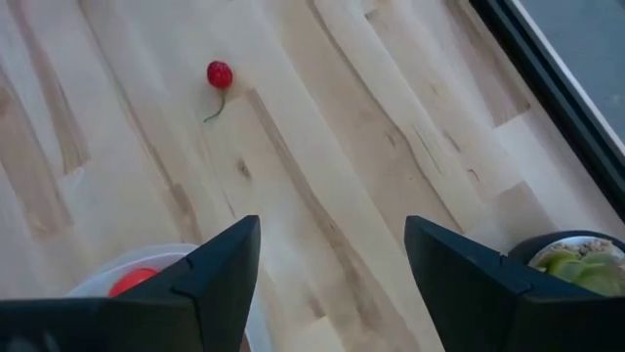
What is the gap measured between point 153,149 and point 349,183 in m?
0.198

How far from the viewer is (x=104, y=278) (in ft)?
0.848

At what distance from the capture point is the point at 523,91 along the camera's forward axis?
307 mm

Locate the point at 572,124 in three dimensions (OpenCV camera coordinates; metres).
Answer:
(0.238, -0.045, 0.288)

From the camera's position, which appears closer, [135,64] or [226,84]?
[226,84]

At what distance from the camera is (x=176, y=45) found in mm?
334

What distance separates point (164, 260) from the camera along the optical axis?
265 mm

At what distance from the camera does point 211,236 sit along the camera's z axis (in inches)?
12.00

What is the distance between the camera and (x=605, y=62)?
120.0cm

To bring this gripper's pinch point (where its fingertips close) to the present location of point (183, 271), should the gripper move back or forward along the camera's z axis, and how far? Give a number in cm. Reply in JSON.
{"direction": "back", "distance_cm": 4.3}

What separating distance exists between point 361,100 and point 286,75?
80 mm

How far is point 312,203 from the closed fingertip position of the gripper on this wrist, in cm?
19.5

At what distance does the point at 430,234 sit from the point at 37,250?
1.246 feet

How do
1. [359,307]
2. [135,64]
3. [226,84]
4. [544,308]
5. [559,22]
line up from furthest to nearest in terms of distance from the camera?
1. [559,22]
2. [135,64]
3. [226,84]
4. [359,307]
5. [544,308]

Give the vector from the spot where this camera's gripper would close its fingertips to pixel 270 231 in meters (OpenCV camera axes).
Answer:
(-0.050, 0.036, 0.193)

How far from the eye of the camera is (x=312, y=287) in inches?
11.55

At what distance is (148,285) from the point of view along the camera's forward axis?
61mm

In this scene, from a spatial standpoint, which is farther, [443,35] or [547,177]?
[443,35]

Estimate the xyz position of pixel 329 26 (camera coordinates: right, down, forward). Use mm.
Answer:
(19, -151, 328)

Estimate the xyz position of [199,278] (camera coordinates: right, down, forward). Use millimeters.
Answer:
(-22, 21, 64)

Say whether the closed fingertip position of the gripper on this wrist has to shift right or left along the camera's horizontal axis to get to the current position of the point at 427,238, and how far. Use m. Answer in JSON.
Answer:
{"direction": "right", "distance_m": 0.022}

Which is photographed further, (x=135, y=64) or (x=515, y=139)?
(x=135, y=64)

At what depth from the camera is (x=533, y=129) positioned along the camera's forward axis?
0.301 m

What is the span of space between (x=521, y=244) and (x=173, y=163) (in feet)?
1.030

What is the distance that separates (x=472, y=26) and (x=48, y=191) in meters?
0.459

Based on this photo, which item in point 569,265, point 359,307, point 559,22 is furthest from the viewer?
point 559,22

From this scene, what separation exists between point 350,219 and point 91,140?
0.274 m
